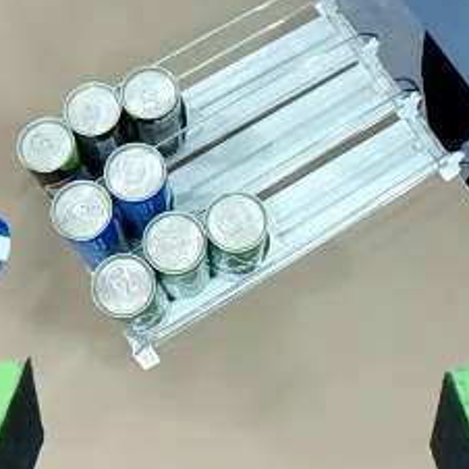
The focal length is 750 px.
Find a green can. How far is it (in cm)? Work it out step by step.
Location: (237, 216)
Edge pixels: (208, 234), (268, 234)
Size in pixels = 268 - 208 = 60 px
True size ≈ 4.8 cm
Distance = focal length * true size / size in pixels = 750 * 4.8 / 60 = 60.0 cm
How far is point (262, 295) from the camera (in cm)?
71.9
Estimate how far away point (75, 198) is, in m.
0.604
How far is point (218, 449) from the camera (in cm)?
67.2
